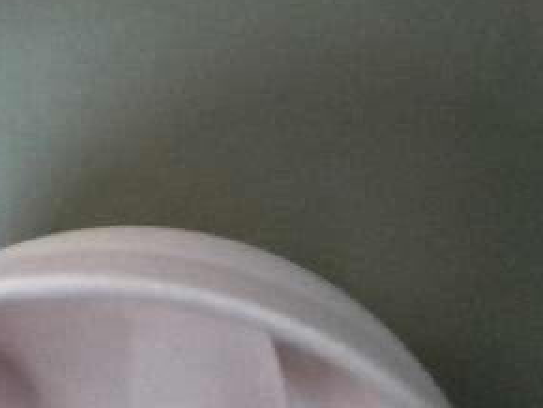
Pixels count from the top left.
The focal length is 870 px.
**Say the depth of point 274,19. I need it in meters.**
0.146 meters

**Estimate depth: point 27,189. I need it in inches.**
6.3 inches

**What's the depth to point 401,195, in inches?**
6.2 inches

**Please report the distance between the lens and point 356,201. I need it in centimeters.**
15.8 centimeters

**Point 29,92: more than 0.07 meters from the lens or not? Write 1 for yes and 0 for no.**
1

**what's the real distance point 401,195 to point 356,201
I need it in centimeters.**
0.8 centimeters

